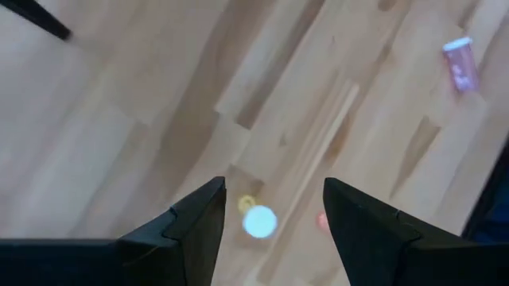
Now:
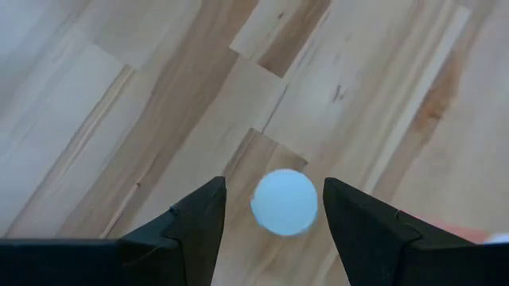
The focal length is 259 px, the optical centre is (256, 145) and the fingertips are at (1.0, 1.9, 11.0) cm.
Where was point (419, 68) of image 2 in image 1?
[329, 124]
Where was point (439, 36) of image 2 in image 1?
[341, 104]
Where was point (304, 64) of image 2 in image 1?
[263, 121]
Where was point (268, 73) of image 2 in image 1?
[240, 127]
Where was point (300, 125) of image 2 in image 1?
[260, 161]
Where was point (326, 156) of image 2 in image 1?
[275, 180]
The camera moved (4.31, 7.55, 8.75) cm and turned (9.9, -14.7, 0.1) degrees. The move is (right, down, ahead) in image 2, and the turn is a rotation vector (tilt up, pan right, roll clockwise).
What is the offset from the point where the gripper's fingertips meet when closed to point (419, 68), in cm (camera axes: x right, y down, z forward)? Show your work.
In image 1: (329, 124)
Lens distortion: small
Without the rotation = (329, 124) rotated by (-9.9, 14.7, -0.1) degrees = (408, 169)
Shift in y = 169 - 68 = 101 px
Pixels from centre = 169 - 145 = 24 px
Depth = (focal length · move down - pixels from centre · move ahead) / shift = (259 · 7.55 - 24 · 8.75) / 101 = (1955.45 - 210) / 101 = 1745.45 / 101 = 17.3 cm
Right of the camera ≈ 11.1 cm
Down from the camera ≈ -5.2 cm
From the fingertips = (right, down, depth) - fingertips = (11.1, -5.2, 17.3) - (1.0, 1.9, 11.0) = (10.1, -7.1, 6.3) cm
Between the fingers? no
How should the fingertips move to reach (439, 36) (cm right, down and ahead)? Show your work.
In image 1: (341, 104)
Lens distortion: small
Without the rotation = (341, 104) rotated by (-9.9, 14.7, -0.1) degrees = (422, 147)
Shift in y = 147 - 36 = 111 px
Pixels from centre = 147 - 145 = 2 px
Depth = (focal length · move down - pixels from centre · move ahead) / shift = (259 · 7.55 - 2 · 8.75) / 111 = (1955.45 - 17.5) / 111 = 1937.95 / 111 = 17.5 cm
Right of the camera ≈ 12.6 cm
Down from the camera ≈ -7.5 cm
From the fingertips = (right, down, depth) - fingertips = (12.6, -7.5, 17.5) - (1.0, 1.9, 11.0) = (11.6, -9.4, 6.5) cm
Between the fingers? no
